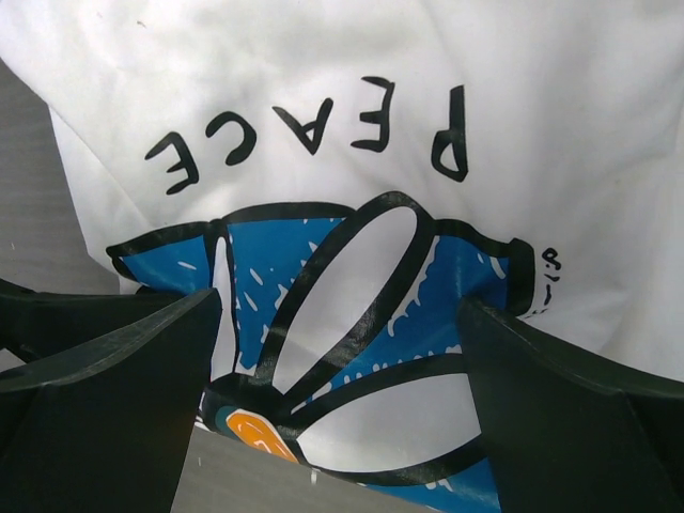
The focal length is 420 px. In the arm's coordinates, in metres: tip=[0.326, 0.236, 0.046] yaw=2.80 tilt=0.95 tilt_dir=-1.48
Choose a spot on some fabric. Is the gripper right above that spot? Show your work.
Fabric: pixel (350, 165)
Where the gripper would land: (341, 305)
Offset right in the picture: about 0.003 m
Offset up in the picture: about 0.050 m
Picture right, in the arm's axes = (cos(yaw), sin(yaw)) = (cos(2.80), sin(2.80)) = (-0.942, 0.335)
Picture up, in the arm's axes = (-sin(yaw), cos(yaw)) = (-0.335, -0.942)
Move = offset right * picture right + offset up * picture up = 0.003 * (-0.942, 0.335) + 0.050 * (-0.335, -0.942) = (-0.020, -0.046) m
Target = tip + move = (0.326, 0.236) + (-0.020, -0.046) = (0.306, 0.190) m
Length of the move = sqrt((-0.020)^2 + (-0.046)^2) = 0.050 m
Lined up (within 0.02 m)? 0.050 >= 0.02, so no
